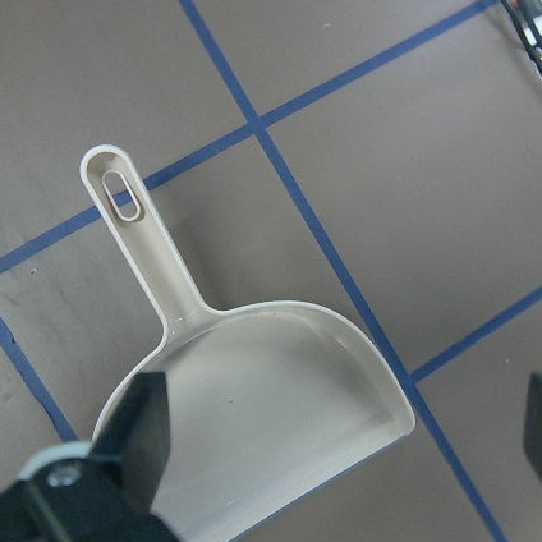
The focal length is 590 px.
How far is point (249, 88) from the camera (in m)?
0.468
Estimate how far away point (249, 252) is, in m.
0.457
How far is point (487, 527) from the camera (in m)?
0.473
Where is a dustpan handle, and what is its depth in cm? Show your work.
Location: (136, 225)
Edge pixels: (96, 147), (190, 329)
Size in the image = √((190 - 96)² + (329 - 147)²) = 205 px
Real size ≈ 14.3 cm
Distance = focal length · real size / size in the image = 590 · 14.3 / 205 = 41.2 cm
